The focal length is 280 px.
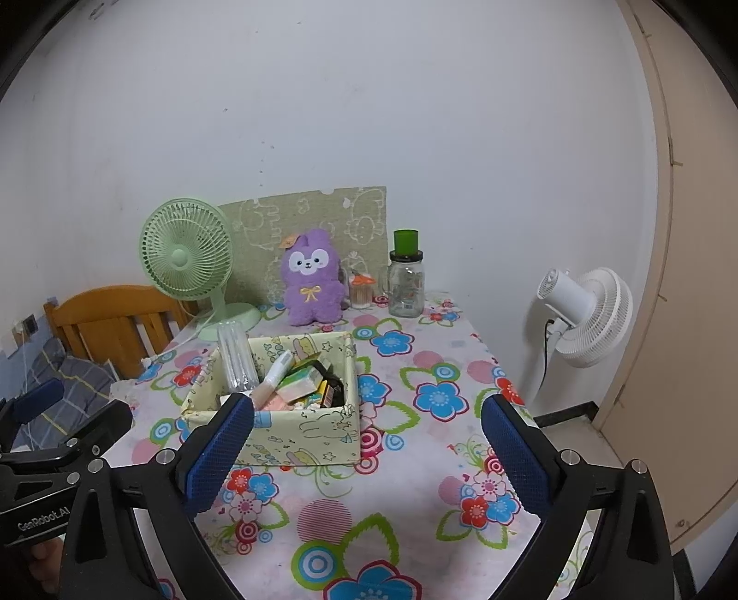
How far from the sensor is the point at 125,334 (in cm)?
72.7

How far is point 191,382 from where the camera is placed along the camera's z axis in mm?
447

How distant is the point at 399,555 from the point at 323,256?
570 mm

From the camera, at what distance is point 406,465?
297mm

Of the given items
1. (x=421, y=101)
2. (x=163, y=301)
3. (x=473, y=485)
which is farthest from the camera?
(x=163, y=301)

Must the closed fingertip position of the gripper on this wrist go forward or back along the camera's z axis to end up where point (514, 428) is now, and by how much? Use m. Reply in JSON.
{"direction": "back", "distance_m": 0.046}

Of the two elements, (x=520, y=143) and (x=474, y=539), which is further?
(x=520, y=143)

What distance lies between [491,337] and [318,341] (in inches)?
24.80

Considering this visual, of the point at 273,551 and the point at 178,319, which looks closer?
the point at 273,551

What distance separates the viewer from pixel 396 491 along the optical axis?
0.266 m

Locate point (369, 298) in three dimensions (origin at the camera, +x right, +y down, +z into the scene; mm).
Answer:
(6, -42, 679)

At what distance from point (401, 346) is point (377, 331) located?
74mm

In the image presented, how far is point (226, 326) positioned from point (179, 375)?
8.71 inches

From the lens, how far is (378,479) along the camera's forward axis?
11.10 inches

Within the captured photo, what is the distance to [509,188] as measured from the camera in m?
0.631

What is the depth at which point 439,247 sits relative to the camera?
2.295 feet

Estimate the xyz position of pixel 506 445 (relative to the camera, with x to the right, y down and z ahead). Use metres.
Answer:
(0.050, 0.046, 0.085)

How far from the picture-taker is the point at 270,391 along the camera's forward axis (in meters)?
0.324

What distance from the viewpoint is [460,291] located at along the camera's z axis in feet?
2.479

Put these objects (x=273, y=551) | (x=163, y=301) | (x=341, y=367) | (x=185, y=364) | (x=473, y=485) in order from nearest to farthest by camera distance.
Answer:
(x=273, y=551)
(x=473, y=485)
(x=341, y=367)
(x=185, y=364)
(x=163, y=301)

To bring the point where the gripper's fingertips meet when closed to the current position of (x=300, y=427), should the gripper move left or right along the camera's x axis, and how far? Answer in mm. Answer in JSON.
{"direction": "left", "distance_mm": 66}

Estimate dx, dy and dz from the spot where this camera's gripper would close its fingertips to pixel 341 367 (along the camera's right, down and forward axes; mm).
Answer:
(-38, 37, 275)

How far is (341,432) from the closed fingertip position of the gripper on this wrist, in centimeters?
16.3

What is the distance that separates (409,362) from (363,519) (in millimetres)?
285

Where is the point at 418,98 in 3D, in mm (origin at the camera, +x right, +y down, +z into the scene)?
(125, -525, 529)

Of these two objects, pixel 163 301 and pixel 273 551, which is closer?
pixel 273 551

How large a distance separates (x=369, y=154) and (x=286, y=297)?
387mm
